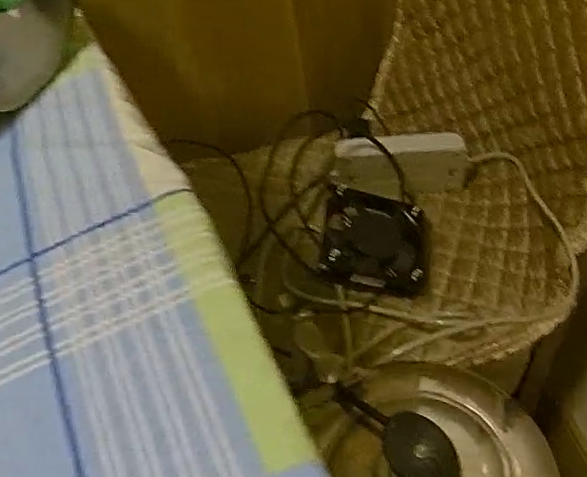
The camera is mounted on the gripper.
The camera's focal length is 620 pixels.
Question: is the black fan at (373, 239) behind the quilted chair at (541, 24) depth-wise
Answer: yes

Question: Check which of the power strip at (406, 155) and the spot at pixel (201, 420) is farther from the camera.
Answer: power strip at (406, 155)

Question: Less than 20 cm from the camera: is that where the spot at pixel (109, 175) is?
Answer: no

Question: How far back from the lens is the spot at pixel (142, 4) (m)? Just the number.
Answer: 0.751

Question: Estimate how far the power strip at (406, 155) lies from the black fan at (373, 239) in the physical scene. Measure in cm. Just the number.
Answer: 11.8

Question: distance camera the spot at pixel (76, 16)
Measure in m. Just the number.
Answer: 0.521

